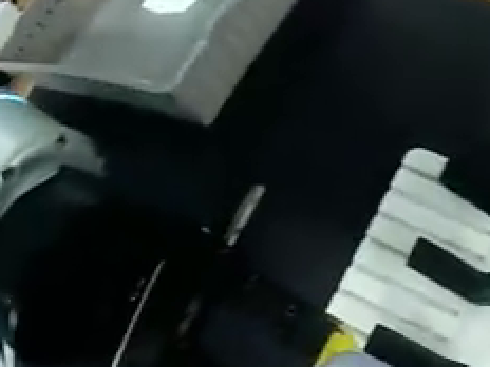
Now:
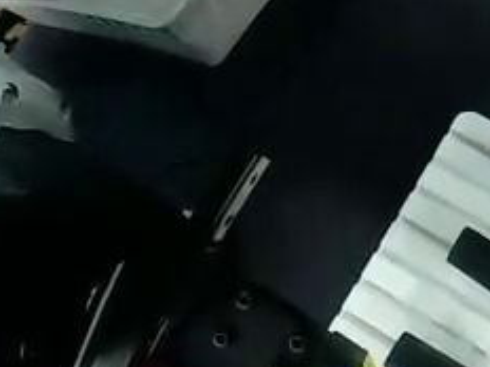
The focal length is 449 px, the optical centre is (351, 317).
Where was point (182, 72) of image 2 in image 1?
[180, 130]
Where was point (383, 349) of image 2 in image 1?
[360, 341]
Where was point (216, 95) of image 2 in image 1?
[211, 149]
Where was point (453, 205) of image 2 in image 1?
[408, 224]
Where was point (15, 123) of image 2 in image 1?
[69, 163]
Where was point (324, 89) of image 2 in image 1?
[299, 139]
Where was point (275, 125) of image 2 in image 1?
[262, 171]
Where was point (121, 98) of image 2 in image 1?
[128, 153]
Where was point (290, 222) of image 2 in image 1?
[278, 248]
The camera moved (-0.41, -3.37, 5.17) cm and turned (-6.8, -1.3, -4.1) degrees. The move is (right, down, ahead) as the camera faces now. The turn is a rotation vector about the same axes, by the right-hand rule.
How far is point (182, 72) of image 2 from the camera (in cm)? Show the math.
Match in image 1: (180, 130)
Lens distortion: too large to triangulate
Depth ~ 27.3 cm
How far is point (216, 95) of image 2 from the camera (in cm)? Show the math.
Match in image 1: (211, 149)
Lens distortion: too large to triangulate
Depth ~ 26.7 cm
